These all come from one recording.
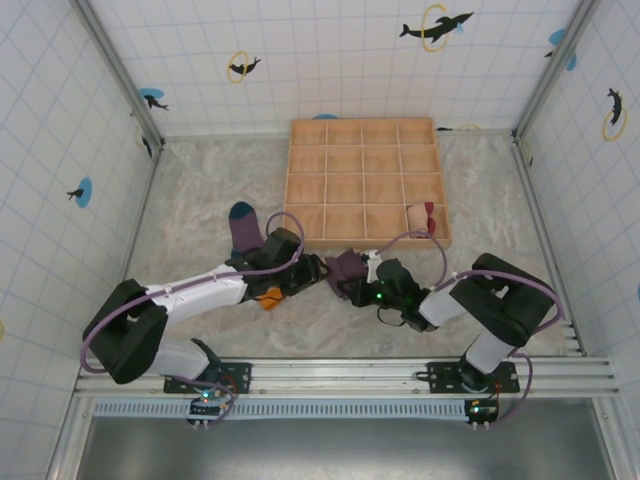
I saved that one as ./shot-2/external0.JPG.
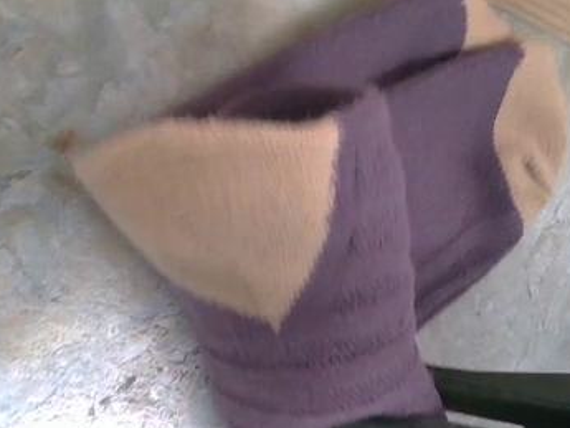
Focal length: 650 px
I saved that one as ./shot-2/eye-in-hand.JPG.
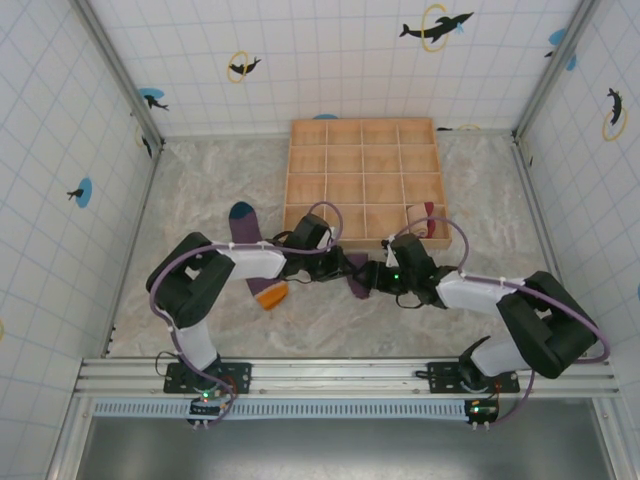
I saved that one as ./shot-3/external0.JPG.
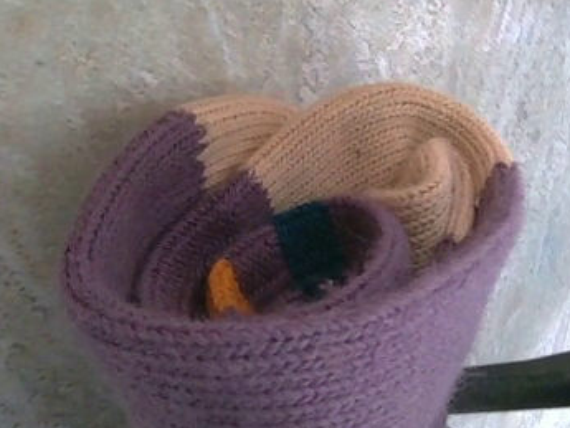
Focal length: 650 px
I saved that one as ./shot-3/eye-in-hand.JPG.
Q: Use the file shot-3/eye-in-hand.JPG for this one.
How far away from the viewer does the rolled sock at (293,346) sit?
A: 5.8 cm
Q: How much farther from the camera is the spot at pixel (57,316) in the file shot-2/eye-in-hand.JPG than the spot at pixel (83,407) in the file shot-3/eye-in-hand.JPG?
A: 3.3 cm
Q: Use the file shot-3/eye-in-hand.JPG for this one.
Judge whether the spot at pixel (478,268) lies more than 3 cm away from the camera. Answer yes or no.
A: Yes
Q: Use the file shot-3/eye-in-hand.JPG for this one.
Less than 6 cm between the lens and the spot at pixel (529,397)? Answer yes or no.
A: No
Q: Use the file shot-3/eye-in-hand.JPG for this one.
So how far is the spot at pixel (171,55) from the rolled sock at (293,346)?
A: 5.8 cm
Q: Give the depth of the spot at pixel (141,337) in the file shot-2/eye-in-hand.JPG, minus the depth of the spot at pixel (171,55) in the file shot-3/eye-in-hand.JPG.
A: 4.3 cm
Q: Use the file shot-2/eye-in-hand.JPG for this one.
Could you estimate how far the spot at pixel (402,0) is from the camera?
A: 16.8 cm
